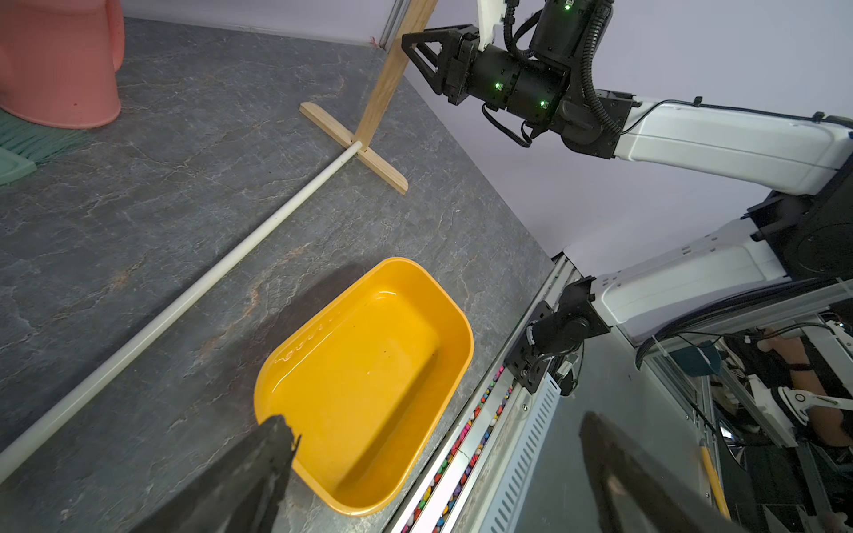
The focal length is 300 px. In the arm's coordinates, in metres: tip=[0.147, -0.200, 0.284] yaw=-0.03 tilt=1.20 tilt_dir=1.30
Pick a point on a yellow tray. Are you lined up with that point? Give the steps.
Yellow tray: pixel (360, 380)
Where the gripper would land if lowered straight down: (278, 485)
Offset right in the picture ≈ 0.063 m
Offset up in the picture ≈ 0.098 m
Picture right, in the arm's axes = (cos(yaw), sin(yaw)) = (cos(-0.03), sin(-0.03)) = (1.000, -0.030)
Picture up, in the arm's axes = (-sin(yaw), cos(yaw)) = (0.030, 1.000)
Move = offset right · picture right + offset up · picture up = 0.063 · (1.000, -0.030) + 0.098 · (0.030, 1.000) = (0.066, 0.096) m
Target = tip + move = (0.147, -0.200) + (0.066, 0.096) = (0.213, -0.104) m
Length of the move = √(0.066² + 0.096²) = 0.116 m
Lined up (within 0.02 m)? 0.116 ≥ 0.02, so no
